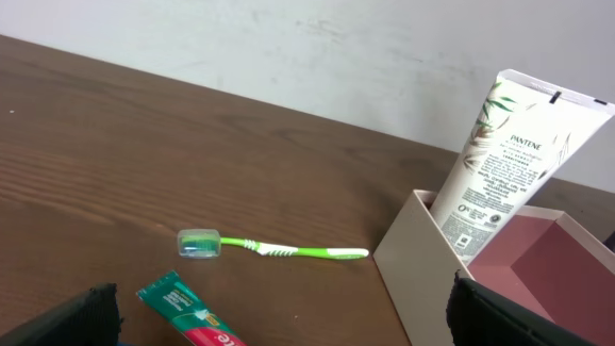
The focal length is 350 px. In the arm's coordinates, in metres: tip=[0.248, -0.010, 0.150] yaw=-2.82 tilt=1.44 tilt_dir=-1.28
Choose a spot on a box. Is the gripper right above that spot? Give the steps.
Box: at (545, 264)
Where the gripper would land: below the picture
Gap right in the picture ≈ 0.332 m
Gap up in the picture ≈ 0.193 m
Picture right, in the arm's axes = (cos(yaw), sin(yaw)) = (cos(-2.82), sin(-2.82)) = (-0.949, -0.316)
Picture up, in the arm's axes = (-sin(yaw), cos(yaw)) = (0.316, -0.949)
Move = gap right * picture right + gap up * picture up = 0.332 * (-0.949, -0.316) + 0.193 * (0.316, -0.949) = (-0.254, -0.288) m
New position = tip + move = (0.248, -0.010) + (-0.254, -0.288) = (-0.006, -0.298) m
Distance to move = sqrt((-0.254)^2 + (-0.288)^2) = 0.384 m
Lined up (within 0.02 m)? 0.384 >= 0.02, so no
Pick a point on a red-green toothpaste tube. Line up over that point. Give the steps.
Red-green toothpaste tube: at (166, 294)
Where the gripper would land: below the picture
Gap right in the picture ≈ -0.040 m
Gap up in the picture ≈ 0.104 m
Picture right, in the arm's axes = (cos(yaw), sin(yaw)) = (cos(-2.82), sin(-2.82)) = (-0.949, -0.316)
Picture up, in the arm's axes = (-sin(yaw), cos(yaw)) = (0.316, -0.949)
Move = gap right * picture right + gap up * picture up = -0.040 * (-0.949, -0.316) + 0.104 * (0.316, -0.949) = (0.071, -0.086) m
New position = tip + move = (0.248, -0.010) + (0.071, -0.086) = (0.319, -0.096) m
Distance to move = sqrt(0.071^2 + (-0.086)^2) = 0.112 m
Lined up to begin with (within 0.02 m)? 0.112 >= 0.02, so no
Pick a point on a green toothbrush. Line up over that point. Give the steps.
Green toothbrush: at (200, 241)
Where the gripper would land: below the picture
Gap right in the picture ≈ -0.026 m
Gap up in the picture ≈ 0.162 m
Picture right, in the arm's axes = (cos(yaw), sin(yaw)) = (cos(-2.82), sin(-2.82)) = (-0.949, -0.316)
Picture up, in the arm's axes = (-sin(yaw), cos(yaw)) = (0.316, -0.949)
Move = gap right * picture right + gap up * picture up = -0.026 * (-0.949, -0.316) + 0.162 * (0.316, -0.949) = (0.076, -0.146) m
New position = tip + move = (0.248, -0.010) + (0.076, -0.146) = (0.324, -0.156) m
Distance to move = sqrt(0.076^2 + (-0.146)^2) = 0.165 m
Lined up to begin with (within 0.02 m)? 0.165 >= 0.02, so no
